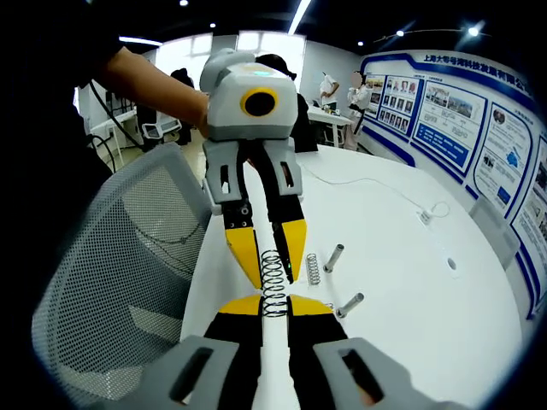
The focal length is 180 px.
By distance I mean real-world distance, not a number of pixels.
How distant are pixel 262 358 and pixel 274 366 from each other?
0.018 m

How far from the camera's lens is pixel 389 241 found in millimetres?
344

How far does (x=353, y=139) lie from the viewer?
2.431 metres

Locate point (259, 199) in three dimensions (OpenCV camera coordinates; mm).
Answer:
(-39, -28, 406)

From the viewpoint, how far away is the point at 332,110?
2.181 meters

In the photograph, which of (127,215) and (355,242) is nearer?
(127,215)

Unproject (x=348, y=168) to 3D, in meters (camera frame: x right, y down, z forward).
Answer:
(0.267, -0.160, 0.622)

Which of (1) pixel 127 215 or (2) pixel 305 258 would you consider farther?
(2) pixel 305 258

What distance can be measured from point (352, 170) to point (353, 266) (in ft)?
1.438

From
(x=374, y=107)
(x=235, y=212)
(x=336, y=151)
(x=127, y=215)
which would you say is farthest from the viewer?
(x=374, y=107)

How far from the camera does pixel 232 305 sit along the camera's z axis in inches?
3.38

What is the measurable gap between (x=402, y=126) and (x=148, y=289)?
346.3 centimetres

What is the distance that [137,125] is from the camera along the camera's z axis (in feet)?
7.359

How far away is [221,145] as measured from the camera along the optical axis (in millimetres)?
144

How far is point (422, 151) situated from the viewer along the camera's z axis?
6.177 feet

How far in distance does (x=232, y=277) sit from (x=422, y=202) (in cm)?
68.9

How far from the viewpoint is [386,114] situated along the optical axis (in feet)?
8.595

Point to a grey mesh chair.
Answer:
(120,282)
